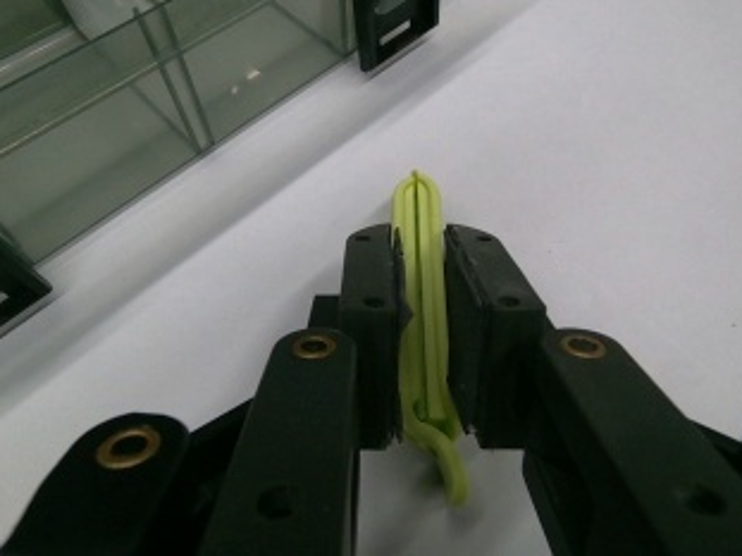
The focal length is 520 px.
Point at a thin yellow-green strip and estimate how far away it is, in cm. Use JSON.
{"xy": [425, 297], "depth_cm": 9.5}
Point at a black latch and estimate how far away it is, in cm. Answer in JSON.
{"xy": [394, 25], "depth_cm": 13.4}
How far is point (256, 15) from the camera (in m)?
0.108
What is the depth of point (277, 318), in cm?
11.0
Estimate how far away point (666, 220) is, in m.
0.124
